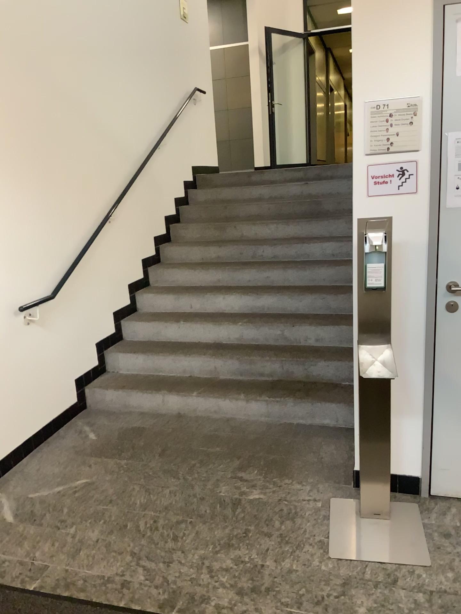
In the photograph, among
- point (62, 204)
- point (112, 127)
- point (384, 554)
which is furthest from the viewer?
point (112, 127)

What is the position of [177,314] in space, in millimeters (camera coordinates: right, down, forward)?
(-420, 113, 4160)

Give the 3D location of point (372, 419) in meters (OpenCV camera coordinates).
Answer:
(0.62, 0.52, 2.24)

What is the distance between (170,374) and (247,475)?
1162mm

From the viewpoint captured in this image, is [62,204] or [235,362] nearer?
[62,204]

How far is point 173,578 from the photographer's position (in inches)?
79.8

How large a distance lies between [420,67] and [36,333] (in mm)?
2491

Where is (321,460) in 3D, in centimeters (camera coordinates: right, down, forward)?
(50, 87, 278)

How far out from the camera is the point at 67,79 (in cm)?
342

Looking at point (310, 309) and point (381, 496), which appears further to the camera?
point (310, 309)

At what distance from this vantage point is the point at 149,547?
7.24 feet

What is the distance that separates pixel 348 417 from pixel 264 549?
1.19 meters

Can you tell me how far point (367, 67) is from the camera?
6.80 feet

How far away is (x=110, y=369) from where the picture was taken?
3797mm

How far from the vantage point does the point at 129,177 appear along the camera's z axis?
4.34m

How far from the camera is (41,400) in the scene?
316cm

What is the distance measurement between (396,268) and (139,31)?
3556 millimetres

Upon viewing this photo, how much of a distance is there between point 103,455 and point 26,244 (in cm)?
132

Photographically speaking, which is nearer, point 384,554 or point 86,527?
point 384,554

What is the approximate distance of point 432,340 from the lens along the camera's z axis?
7.47 feet

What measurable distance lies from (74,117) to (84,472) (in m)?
2.32

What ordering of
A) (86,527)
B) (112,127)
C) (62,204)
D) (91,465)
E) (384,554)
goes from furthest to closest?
(112,127)
(62,204)
(91,465)
(86,527)
(384,554)

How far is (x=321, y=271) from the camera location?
425 cm
